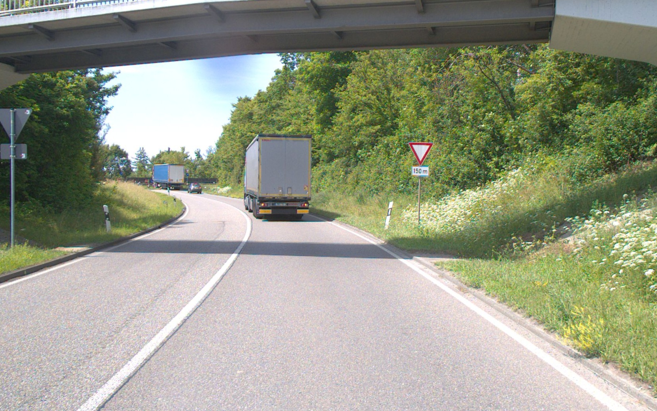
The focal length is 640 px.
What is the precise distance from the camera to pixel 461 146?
2547 centimetres

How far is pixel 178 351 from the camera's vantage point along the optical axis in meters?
6.24

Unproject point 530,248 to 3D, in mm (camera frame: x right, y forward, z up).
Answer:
(4400, 13950, -892)

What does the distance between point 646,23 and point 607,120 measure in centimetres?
698

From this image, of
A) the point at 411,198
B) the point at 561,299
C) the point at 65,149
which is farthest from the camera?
the point at 411,198

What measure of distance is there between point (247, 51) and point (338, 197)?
3177 centimetres

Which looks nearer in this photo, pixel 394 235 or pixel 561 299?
pixel 561 299

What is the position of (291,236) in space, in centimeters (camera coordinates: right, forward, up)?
(-123, 2116, -98)

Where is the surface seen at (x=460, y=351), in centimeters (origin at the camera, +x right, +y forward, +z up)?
(127, 620, -134)

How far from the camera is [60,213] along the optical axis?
2622cm

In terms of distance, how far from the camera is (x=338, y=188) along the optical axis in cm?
4987

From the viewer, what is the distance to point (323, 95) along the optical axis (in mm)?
58979

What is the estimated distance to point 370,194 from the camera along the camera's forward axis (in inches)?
1534

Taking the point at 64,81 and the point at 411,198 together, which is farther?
the point at 411,198

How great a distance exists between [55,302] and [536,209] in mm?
11940

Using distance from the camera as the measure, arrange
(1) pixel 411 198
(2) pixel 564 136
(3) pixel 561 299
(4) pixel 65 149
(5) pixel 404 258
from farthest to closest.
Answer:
(1) pixel 411 198 > (4) pixel 65 149 > (2) pixel 564 136 > (5) pixel 404 258 > (3) pixel 561 299

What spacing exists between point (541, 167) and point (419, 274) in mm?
10030

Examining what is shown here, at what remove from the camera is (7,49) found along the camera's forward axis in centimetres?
1608

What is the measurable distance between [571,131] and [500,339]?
14.9 metres

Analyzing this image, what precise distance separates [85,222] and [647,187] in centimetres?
1906

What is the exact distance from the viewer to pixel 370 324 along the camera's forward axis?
740 cm

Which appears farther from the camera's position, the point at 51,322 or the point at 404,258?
the point at 404,258

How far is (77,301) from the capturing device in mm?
9237
